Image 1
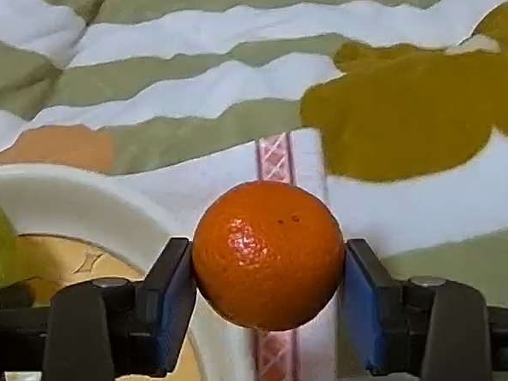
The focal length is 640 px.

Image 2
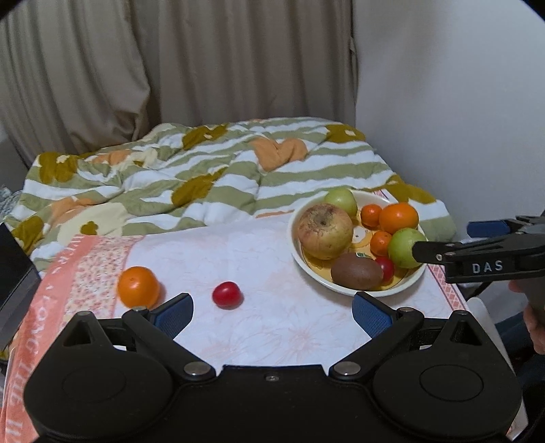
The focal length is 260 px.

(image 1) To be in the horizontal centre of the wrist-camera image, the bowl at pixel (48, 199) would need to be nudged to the right.
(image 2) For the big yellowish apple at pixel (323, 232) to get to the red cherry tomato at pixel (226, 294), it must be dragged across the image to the left.
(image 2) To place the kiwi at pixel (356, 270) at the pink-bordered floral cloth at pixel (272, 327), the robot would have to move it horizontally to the left in the image.
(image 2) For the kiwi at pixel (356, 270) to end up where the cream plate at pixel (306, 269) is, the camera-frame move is 54 millimeters left, 1 millimeter up and 21 millimeters forward.
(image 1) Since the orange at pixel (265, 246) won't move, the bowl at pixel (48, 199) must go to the right in the image to meet it.
